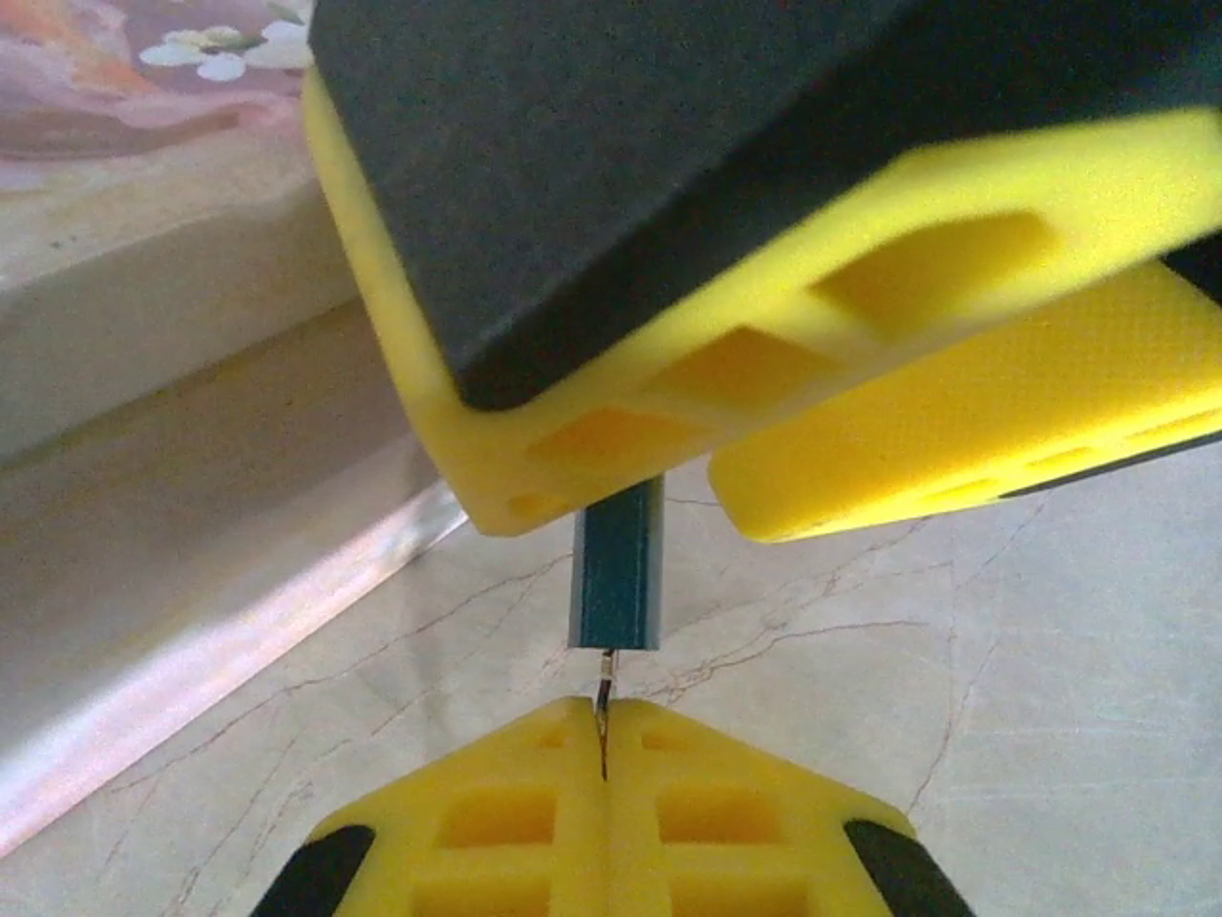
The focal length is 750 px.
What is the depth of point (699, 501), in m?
0.16
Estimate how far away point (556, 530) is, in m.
0.15
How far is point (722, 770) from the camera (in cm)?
7.3
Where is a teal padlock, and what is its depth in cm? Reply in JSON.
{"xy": [615, 568], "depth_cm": 8.9}
